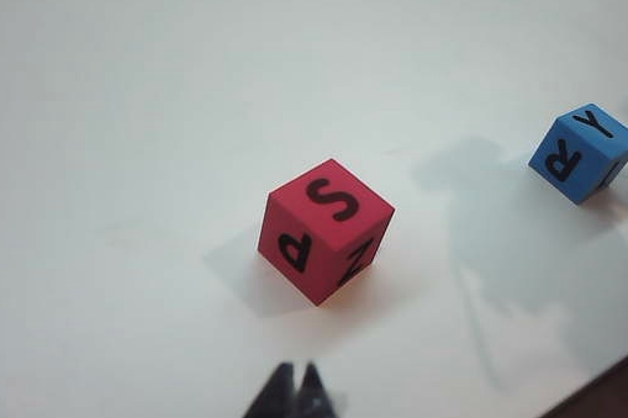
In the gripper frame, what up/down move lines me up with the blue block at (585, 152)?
Down: 4.8 inches
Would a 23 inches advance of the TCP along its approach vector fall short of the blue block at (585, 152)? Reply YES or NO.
NO
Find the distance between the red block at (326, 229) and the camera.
11.8 inches
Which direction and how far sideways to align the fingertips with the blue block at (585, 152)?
Right: 7.2 inches
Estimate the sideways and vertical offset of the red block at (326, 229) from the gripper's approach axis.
Left: 0.3 inches, down: 3.9 inches
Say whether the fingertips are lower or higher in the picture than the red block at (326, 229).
Lower
